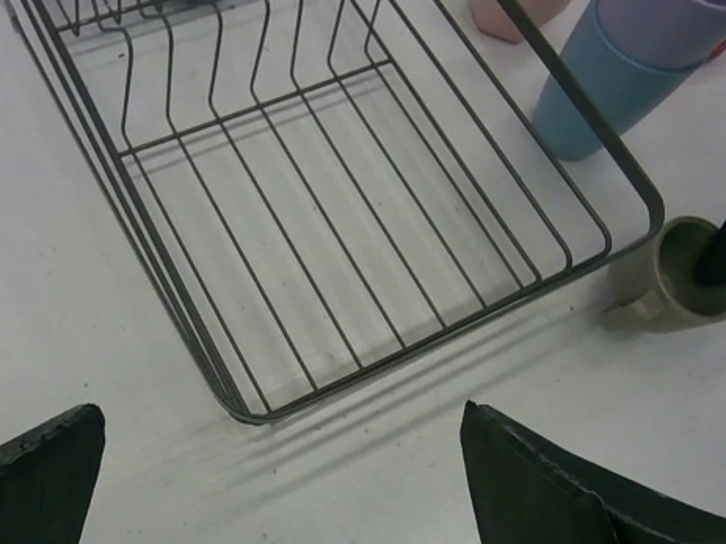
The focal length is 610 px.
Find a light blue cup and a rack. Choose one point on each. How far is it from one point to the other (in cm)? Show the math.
Light blue cup: pixel (623, 87), depth: about 36.9 cm
Rack: pixel (334, 192), depth: about 41.8 cm
Offset across the image: about 18.2 cm
Depth offset = 41.8 - 36.9 = 4.9 cm
Total distance = sqrt(offset across the image^2 + depth offset^2) = sqrt(18.2^2 + 4.9^2) = 18.8 cm
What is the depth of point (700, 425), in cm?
39.9
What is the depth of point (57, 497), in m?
0.129
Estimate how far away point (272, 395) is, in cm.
36.7
